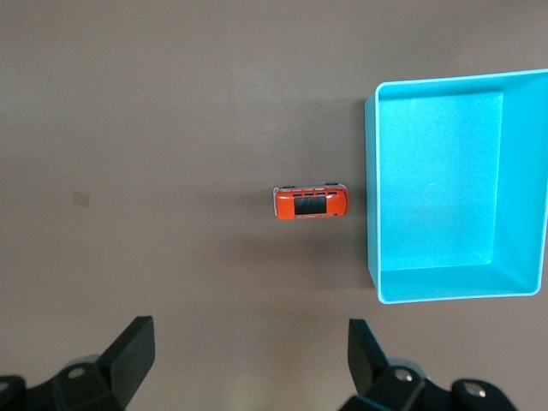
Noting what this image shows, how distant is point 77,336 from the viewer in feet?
2.049

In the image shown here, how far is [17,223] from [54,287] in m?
0.130

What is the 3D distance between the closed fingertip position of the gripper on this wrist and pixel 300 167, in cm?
41.8

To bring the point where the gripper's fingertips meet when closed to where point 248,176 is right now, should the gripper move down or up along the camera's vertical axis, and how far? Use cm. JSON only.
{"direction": "up", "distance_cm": 11.1}

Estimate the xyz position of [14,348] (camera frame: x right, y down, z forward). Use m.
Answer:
(-0.504, 0.273, 0.632)

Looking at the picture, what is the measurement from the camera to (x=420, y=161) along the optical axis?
558 millimetres

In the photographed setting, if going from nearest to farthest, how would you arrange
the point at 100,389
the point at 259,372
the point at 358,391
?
the point at 100,389, the point at 358,391, the point at 259,372

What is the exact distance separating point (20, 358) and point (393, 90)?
2.704 feet

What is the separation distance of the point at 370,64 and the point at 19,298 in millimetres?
748

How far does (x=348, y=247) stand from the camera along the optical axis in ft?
1.928

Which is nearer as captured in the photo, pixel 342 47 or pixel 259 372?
pixel 342 47

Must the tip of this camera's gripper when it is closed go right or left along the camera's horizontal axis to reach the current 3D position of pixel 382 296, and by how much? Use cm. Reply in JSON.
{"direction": "right", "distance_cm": 17.6}

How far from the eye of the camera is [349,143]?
1.811 feet

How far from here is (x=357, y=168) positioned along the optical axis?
56.1 cm

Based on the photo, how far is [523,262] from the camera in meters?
0.505

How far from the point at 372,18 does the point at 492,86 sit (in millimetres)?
210

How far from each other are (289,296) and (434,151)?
356mm

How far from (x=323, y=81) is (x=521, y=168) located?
334mm

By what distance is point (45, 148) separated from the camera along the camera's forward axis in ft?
1.822

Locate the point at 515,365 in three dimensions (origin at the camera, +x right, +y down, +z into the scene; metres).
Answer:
(0.454, 0.300, 0.623)

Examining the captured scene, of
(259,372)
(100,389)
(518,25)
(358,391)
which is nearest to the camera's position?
(100,389)

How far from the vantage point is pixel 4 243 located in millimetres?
590

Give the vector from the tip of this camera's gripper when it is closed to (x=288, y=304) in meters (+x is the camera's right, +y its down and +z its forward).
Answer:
(0.033, 0.119, 0.444)

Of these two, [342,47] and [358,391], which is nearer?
[358,391]

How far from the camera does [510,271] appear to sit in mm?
535

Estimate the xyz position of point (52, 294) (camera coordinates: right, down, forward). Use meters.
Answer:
(-0.414, 0.162, 0.608)

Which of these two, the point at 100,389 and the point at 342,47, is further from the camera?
the point at 342,47
